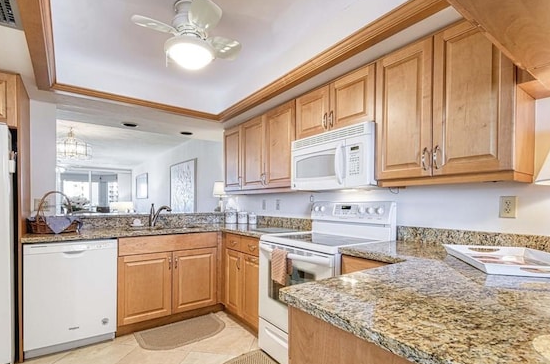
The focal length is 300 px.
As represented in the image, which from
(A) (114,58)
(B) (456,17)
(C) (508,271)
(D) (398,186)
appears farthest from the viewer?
(A) (114,58)

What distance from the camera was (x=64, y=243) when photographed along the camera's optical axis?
86.9 inches

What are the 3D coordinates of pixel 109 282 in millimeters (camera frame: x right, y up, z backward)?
(-1387, -843, -2394)

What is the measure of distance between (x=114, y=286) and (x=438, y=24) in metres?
2.92

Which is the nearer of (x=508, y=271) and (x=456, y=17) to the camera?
(x=508, y=271)

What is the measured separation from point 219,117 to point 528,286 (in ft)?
9.66

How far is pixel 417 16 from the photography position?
5.11 feet

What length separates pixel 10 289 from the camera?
1.86 m

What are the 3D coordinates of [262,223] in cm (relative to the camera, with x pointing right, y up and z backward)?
(-15, -49, -344)

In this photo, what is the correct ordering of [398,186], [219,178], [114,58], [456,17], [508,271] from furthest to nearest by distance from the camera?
1. [219,178]
2. [114,58]
3. [398,186]
4. [456,17]
5. [508,271]

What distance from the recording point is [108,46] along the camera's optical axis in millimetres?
2329

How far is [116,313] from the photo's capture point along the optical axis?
2.43 m

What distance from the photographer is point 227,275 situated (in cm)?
294

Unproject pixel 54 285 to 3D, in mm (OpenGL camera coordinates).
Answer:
(-1675, -787, -2153)

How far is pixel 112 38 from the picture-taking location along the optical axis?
2222mm

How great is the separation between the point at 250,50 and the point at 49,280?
2381 millimetres

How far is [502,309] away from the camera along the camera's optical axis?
2.51 ft

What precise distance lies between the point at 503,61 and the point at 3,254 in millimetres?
3015

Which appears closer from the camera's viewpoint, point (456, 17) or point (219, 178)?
point (456, 17)

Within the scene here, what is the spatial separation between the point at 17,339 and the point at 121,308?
69cm

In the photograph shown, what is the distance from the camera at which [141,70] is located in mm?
2730

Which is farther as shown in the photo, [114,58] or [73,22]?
[114,58]

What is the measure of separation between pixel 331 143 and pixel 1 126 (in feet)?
7.22
